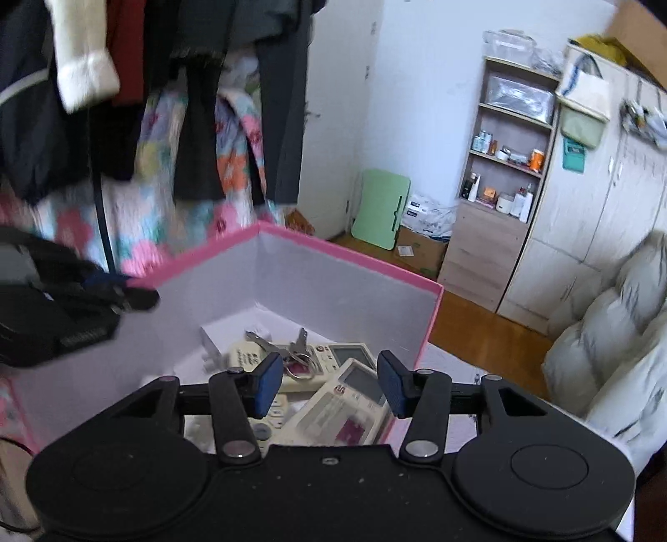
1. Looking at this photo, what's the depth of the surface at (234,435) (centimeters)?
6.1 centimeters.
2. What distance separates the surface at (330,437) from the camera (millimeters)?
188 millimeters.
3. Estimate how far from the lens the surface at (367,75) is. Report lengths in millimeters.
1843 millimeters.
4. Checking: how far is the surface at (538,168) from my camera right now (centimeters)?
139.7 centimeters.
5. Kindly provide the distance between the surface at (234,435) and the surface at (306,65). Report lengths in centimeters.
96.0 centimeters.
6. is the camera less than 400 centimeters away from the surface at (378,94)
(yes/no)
Yes.
